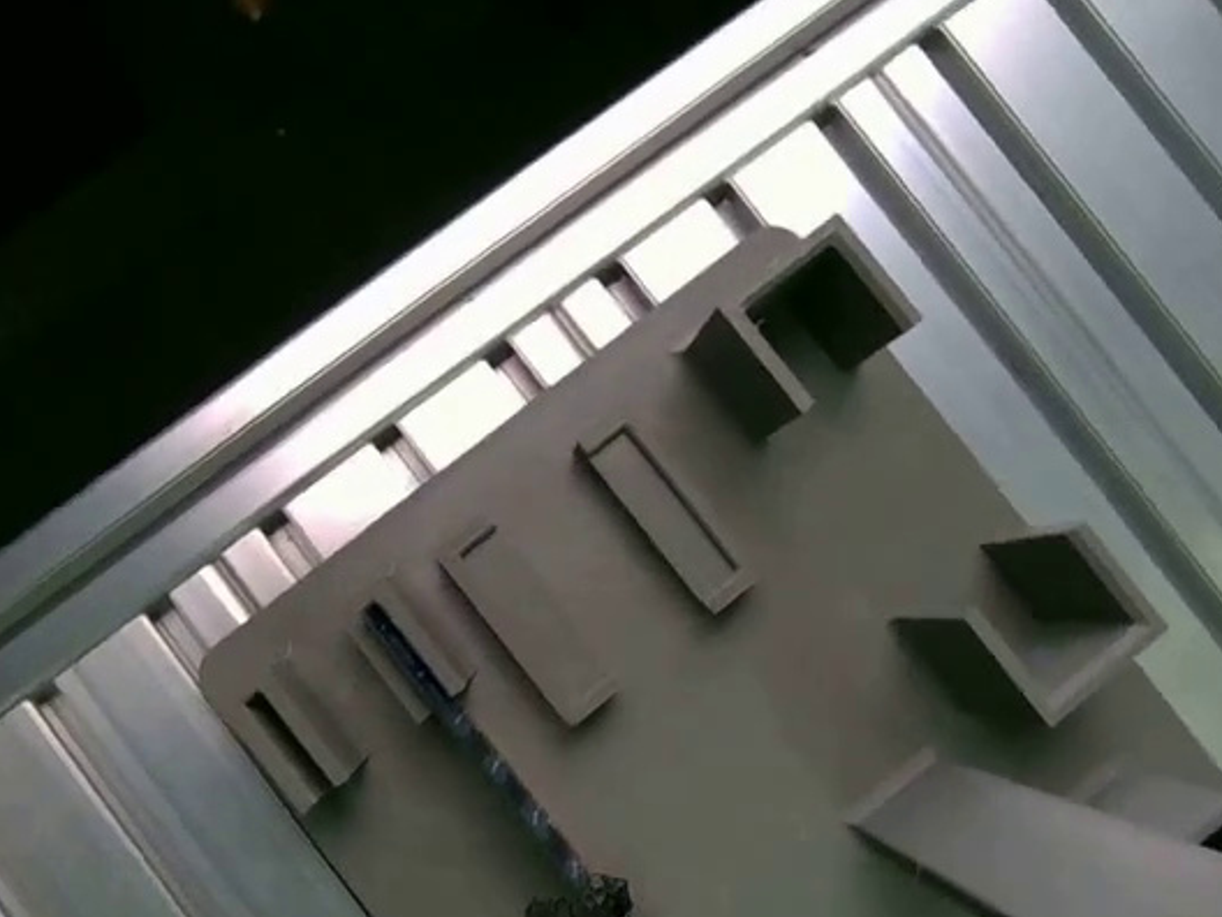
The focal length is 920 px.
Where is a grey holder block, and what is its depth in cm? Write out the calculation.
Location: (1056, 624)
Endpoints: (952, 692), (1109, 559)
Apparent span = √((1109 − 952)² + (692 − 559)²) = 206 px
True span ≈ 5.0 cm
Depth = focal length × true span ÷ apparent span = 920 × 5.0 ÷ 206 = 22.3 cm
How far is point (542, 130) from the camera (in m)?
1.000
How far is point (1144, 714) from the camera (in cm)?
25.2
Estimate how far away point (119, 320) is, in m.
0.985
